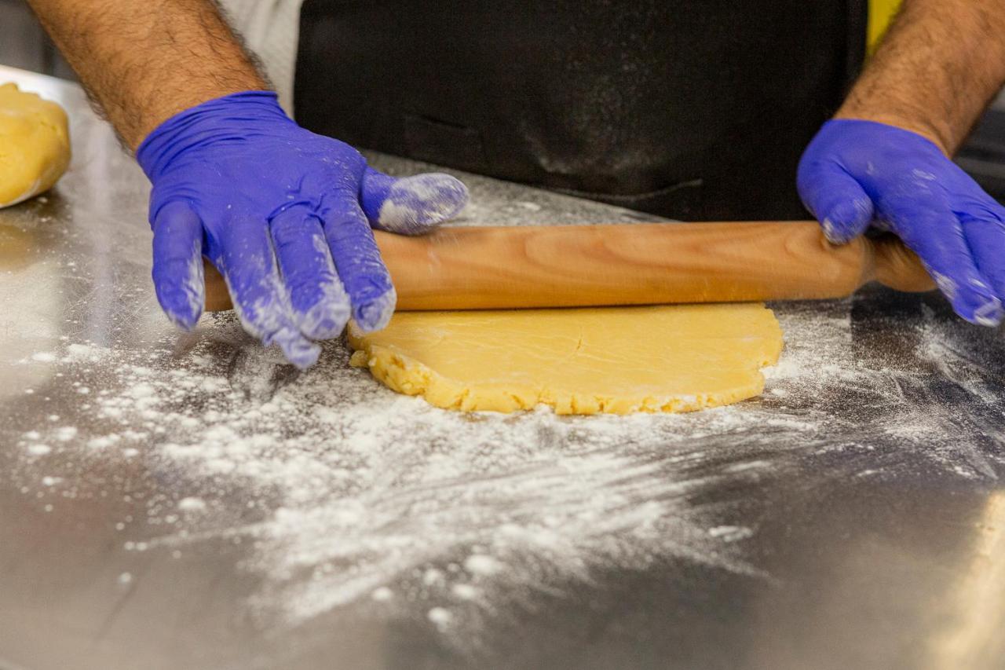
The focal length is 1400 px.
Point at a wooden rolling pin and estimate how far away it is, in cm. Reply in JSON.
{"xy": [628, 267], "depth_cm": 81.2}
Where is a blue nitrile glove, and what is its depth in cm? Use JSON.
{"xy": [279, 221], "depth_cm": 74.6}
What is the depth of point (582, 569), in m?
0.634
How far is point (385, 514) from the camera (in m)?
0.657
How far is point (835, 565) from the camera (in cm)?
65.2
